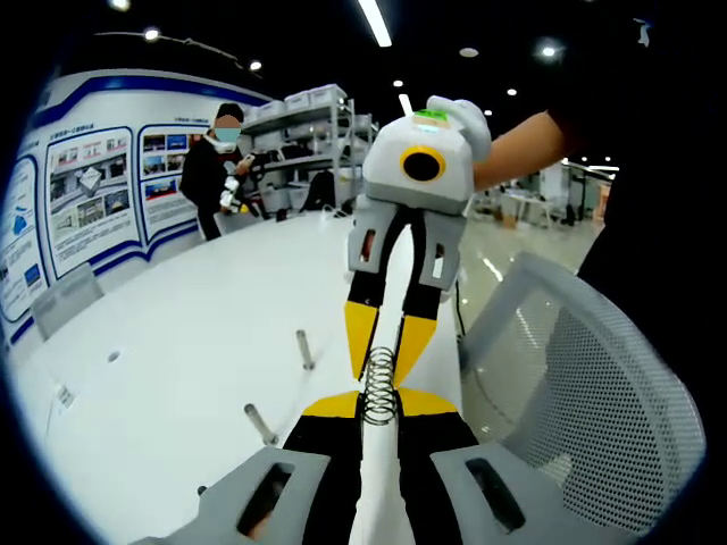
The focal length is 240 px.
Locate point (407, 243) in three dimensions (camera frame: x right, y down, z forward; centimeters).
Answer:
(12.8, -12.3, 83.0)

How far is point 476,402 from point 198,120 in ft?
10.147

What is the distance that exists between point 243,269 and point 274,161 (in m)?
2.028

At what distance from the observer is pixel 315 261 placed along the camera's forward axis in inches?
27.41

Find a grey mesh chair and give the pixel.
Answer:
(592, 375)

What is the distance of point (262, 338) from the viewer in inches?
13.96

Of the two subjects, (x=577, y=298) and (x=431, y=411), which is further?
(x=577, y=298)

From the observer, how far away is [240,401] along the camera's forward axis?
235 millimetres

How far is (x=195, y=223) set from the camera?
6.649 feet

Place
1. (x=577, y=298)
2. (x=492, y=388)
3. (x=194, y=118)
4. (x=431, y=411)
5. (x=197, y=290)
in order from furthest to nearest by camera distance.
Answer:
(x=194, y=118) > (x=197, y=290) > (x=492, y=388) > (x=577, y=298) > (x=431, y=411)

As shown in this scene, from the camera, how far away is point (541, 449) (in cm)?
13.9

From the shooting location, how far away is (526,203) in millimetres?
4389

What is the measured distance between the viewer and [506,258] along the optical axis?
110.78 inches

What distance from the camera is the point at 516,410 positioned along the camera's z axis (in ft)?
0.632

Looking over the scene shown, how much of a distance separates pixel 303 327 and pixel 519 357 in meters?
0.323

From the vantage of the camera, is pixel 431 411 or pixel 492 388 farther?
pixel 492 388

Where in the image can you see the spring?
[378, 386]

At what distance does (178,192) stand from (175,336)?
2302 millimetres

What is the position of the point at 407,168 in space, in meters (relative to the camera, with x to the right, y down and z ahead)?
(0.022, -0.067, 0.135)
